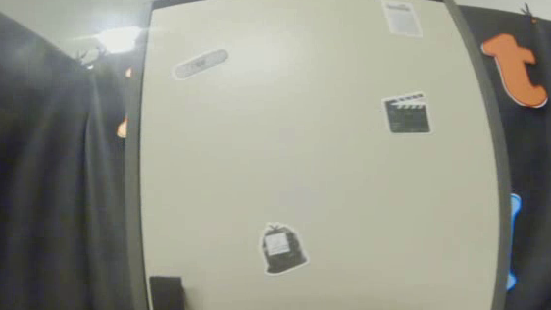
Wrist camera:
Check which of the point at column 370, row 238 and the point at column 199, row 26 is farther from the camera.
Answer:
The point at column 199, row 26.
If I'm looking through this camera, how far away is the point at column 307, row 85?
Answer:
10.1 inches.
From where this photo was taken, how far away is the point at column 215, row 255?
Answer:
9.0 inches.
